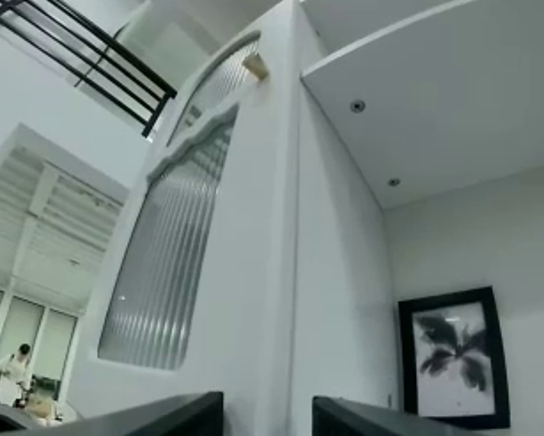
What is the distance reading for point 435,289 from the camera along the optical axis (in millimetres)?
286

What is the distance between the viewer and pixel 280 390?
0.098m

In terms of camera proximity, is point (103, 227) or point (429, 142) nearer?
point (429, 142)

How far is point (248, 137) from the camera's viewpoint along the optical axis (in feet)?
0.682

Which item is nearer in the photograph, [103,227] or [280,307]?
[280,307]

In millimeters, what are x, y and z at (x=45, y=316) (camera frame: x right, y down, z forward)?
(-5091, 2000, 4598)

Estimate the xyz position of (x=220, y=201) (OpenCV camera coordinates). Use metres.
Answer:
(-0.033, -0.011, 0.171)

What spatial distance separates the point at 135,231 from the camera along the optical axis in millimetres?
303

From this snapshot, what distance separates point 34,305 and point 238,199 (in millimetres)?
6896

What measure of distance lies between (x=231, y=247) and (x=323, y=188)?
93 millimetres

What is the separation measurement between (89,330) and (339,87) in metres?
0.369

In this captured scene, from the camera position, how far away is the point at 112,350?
186 mm

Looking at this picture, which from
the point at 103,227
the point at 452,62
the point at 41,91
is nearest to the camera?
the point at 452,62

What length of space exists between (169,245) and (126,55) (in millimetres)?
2619

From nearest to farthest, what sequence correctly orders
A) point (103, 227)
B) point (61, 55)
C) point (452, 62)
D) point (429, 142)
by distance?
point (452, 62)
point (429, 142)
point (61, 55)
point (103, 227)

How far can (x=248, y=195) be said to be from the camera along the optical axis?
6.54 inches

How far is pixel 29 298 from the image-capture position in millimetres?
4234

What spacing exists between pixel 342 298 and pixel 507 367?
20.9 cm

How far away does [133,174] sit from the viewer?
5.364 feet

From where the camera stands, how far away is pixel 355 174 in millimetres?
305

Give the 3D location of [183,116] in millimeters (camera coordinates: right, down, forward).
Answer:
(-143, -170, 424)

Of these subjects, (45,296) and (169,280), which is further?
(45,296)
